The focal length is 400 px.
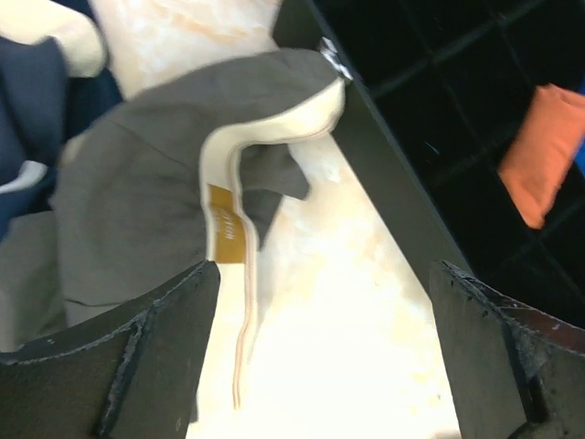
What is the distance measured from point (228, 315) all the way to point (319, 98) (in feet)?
0.504

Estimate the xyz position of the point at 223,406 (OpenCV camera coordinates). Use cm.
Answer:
(-5.1, 14.0, 29.9)

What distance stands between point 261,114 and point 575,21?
0.299m

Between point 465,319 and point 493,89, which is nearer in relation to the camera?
point 465,319

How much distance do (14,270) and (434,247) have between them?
10.19 inches

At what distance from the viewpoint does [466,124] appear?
315mm

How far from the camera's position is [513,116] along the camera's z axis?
0.321 meters

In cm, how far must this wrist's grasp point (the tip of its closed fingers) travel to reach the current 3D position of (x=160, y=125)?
14.0

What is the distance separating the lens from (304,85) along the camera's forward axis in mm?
254

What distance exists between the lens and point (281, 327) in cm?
31.4

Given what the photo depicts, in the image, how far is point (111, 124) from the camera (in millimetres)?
220

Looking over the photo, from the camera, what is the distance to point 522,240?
320mm

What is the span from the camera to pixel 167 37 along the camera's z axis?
316 millimetres

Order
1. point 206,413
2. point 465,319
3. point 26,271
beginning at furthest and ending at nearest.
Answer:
point 206,413 > point 26,271 > point 465,319

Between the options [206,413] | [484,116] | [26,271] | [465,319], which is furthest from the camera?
[484,116]

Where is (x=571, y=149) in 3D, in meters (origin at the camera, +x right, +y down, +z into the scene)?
(0.227, -0.057, 0.301)

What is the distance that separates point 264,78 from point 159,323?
0.188 m

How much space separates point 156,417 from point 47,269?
0.495 feet

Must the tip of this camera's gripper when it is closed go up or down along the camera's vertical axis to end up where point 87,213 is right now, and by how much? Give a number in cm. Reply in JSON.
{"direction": "up", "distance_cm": 2.2}

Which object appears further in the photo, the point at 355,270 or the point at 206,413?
the point at 355,270

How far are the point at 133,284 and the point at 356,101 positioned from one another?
18.1 cm

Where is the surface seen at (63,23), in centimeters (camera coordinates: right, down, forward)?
(-15.0, -12.9, 27.0)

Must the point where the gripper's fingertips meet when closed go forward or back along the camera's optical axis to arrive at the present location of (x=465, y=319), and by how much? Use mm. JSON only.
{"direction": "back", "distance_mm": 41}

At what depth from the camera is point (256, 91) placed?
0.248m

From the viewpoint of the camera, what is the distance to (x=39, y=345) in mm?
75

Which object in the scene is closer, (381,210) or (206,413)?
(206,413)

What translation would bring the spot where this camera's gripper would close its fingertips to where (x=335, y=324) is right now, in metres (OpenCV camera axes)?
(0.024, 0.067, 0.174)
